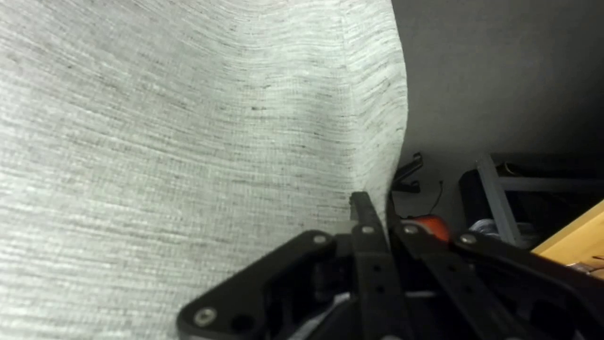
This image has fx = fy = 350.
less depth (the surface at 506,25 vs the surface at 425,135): the surface at 506,25
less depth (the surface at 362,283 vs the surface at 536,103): the surface at 362,283
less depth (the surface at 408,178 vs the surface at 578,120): the surface at 578,120
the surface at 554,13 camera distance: 1.57 meters
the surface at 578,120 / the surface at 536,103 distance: 0.33 meters
